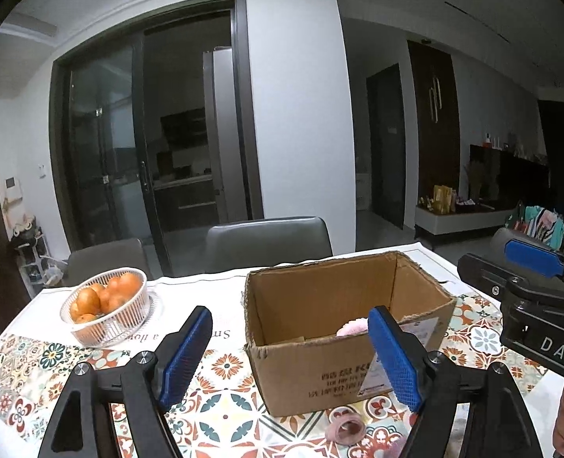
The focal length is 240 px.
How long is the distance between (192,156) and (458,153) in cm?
350.4

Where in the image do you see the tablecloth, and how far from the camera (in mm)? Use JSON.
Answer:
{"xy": [222, 422], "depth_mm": 241}

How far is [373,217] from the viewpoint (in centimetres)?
330.9

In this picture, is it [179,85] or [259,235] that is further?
[179,85]

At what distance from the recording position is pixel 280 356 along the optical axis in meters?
0.198

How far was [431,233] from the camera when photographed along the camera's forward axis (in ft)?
7.075

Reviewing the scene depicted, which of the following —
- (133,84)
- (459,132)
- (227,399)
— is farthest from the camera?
(459,132)

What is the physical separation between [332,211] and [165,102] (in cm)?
274.9

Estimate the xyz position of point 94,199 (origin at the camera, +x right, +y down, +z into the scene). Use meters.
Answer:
(-1.400, -0.246, 1.399)

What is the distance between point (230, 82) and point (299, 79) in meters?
0.442

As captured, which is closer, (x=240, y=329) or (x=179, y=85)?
(x=240, y=329)

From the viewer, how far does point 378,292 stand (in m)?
0.362

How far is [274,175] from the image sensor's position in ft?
4.598

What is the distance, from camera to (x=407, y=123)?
7.589 ft

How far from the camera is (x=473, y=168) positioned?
2.052m

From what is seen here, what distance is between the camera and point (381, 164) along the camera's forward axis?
3174 mm

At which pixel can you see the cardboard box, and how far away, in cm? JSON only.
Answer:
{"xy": [293, 292], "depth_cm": 34.5}

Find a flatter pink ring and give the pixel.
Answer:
(347, 429)

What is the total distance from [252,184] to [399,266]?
3.860 ft

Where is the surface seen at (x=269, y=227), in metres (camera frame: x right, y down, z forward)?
(-0.037, -0.006, 0.707)
